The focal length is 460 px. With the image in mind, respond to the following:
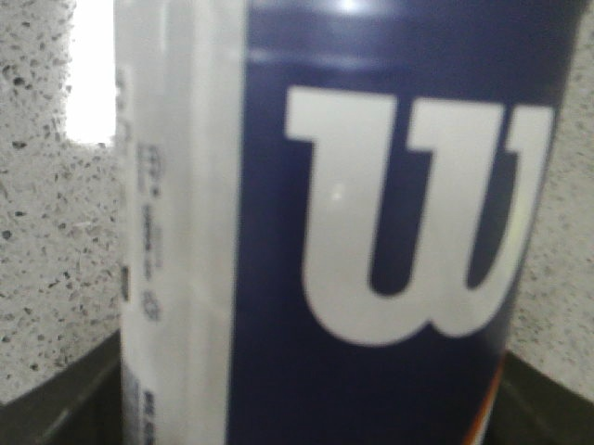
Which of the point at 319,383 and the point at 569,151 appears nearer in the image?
the point at 319,383

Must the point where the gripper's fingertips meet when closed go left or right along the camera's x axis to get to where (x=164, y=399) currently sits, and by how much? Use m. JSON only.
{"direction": "left", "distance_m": 0.021}

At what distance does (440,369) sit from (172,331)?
36mm

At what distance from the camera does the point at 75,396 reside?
0.237ft

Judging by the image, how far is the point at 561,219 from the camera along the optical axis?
0.17 metres

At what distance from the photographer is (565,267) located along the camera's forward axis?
0.584 feet

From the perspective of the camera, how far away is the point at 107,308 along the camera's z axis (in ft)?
0.47

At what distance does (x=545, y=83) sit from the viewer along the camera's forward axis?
53 millimetres

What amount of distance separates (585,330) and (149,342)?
0.619 feet

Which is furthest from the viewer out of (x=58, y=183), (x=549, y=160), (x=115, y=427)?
(x=549, y=160)

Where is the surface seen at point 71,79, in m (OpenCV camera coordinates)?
(-0.062, -0.037, 0.128)

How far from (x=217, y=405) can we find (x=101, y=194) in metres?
0.10

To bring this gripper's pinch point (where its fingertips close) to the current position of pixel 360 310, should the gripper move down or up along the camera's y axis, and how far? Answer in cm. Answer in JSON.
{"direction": "up", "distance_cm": 2.0}

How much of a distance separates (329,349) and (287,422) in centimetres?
1.2

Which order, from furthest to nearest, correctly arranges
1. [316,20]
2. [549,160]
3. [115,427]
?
[549,160] > [115,427] > [316,20]

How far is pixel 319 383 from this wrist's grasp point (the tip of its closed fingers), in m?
0.06

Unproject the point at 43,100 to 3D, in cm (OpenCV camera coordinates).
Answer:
(-6.9, -3.1, 12.8)

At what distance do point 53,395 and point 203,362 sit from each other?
0.03 m

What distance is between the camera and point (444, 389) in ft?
0.21

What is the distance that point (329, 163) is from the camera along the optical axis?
0.165 feet

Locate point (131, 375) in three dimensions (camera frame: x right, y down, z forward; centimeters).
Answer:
(-2.4, 2.4, 6.9)

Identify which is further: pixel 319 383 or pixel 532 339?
pixel 532 339

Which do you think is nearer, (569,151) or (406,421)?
(406,421)

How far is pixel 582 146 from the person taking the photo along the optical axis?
16.7 centimetres

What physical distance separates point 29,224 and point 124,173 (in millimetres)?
92

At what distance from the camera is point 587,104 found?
0.535 ft

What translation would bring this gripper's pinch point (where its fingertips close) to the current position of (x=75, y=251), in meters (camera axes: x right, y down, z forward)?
(-0.069, -0.020, 0.022)
